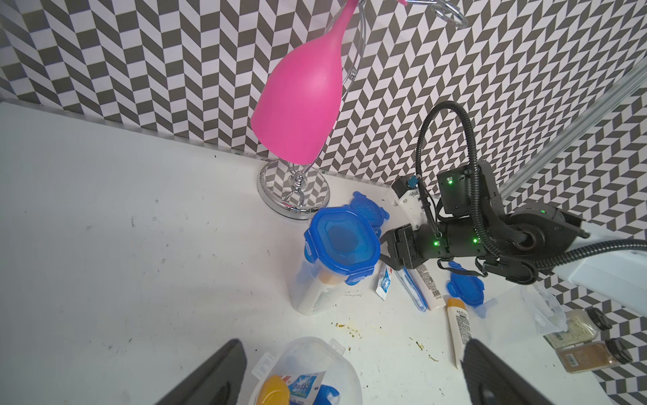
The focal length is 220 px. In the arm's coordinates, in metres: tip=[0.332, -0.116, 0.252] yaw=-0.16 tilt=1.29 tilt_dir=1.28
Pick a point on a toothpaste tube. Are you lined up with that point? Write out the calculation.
Toothpaste tube: at (304, 384)
Going straight down, the gripper lands at: (282, 397)
Error right in the picture ≈ 0.023 m
Error up in the picture ≈ 0.013 m
Picture right, in the arm's axes = (cos(yaw), sin(yaw)) = (cos(-0.16), sin(-0.16)) = (0.987, -0.159)
Picture up, in the arm's axes = (-sin(yaw), cos(yaw)) = (0.159, 0.987)
Move = error right × picture right + error up × picture up = 0.023 × (0.987, -0.159) + 0.013 × (0.159, 0.987) = (0.025, 0.009) m
Target = tip + move = (0.332, -0.116) + (0.025, 0.009) = (0.357, -0.107) m
Distance to move = √(0.025² + 0.009²) = 0.027 m
Lined up (within 0.02 m)? 0.027 ≥ 0.02, so no
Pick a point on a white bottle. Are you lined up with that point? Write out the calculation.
White bottle: at (457, 314)
Going straight down, the gripper lands at: (282, 397)
Error right in the picture ≈ 0.321 m
Error up in the picture ≈ 0.150 m
Picture right, in the arm's axes = (cos(yaw), sin(yaw)) = (cos(-0.16), sin(-0.16)) = (0.987, -0.159)
Picture up, in the arm's axes = (-sin(yaw), cos(yaw)) = (0.159, 0.987)
Move = error right × picture right + error up × picture up = 0.321 × (0.987, -0.159) + 0.150 × (0.159, 0.987) = (0.341, 0.097) m
Target = tip + move = (0.332, -0.116) + (0.341, 0.097) = (0.673, -0.019) m
Distance to move = √(0.341² + 0.097²) = 0.355 m
Lined up (within 0.02 m)? 0.355 ≥ 0.02, so no
